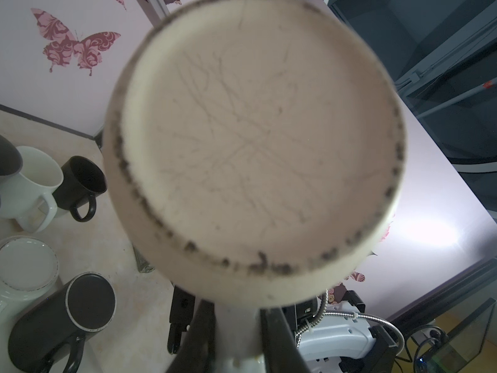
* **gripper approach offset of the black mug seen at (81, 187):** 29.4 cm
* **gripper approach offset of the white mug seen at (25, 192):** 23.0 cm
* **left or right from the jaws to the white mug seen at (25, 192):** Left
* **the black mug seen at (81, 187) side-to-side offset from the jaws:** Left: 29.3 cm
